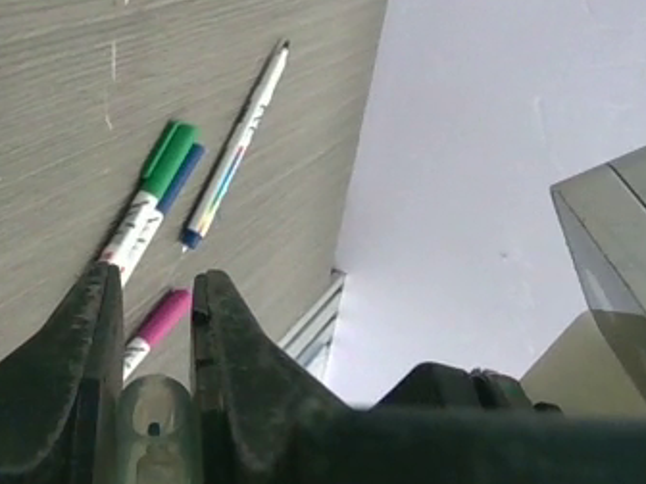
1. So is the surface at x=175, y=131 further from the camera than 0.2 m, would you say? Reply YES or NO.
YES
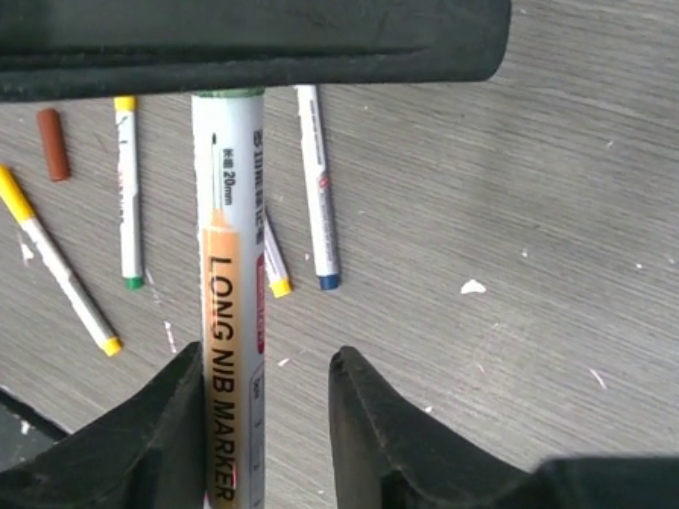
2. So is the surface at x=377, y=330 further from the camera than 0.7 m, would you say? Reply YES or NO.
NO
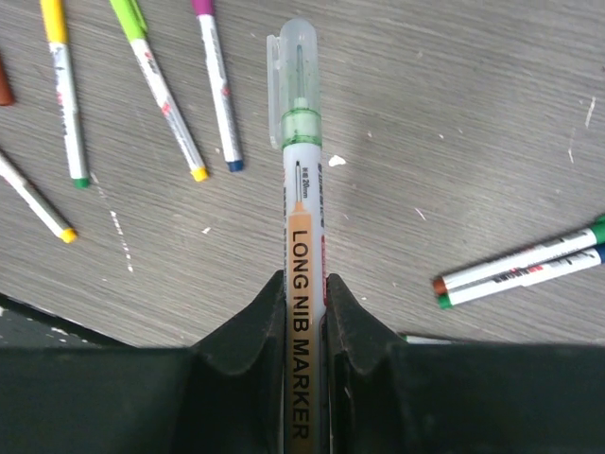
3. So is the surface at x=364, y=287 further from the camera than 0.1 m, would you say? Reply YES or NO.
YES
